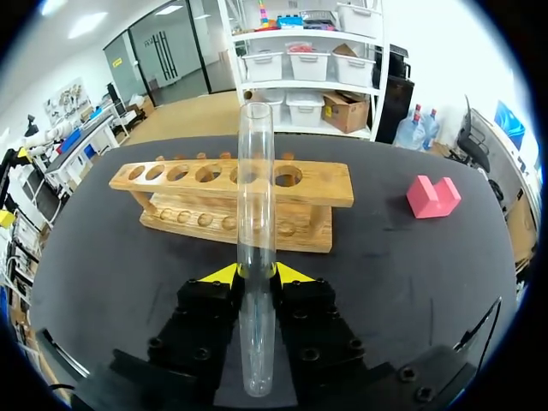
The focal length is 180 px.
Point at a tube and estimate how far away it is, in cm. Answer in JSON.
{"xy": [255, 141], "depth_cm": 10.1}
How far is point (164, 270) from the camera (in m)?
0.173
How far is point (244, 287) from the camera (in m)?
0.090
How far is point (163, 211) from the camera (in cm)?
20.6
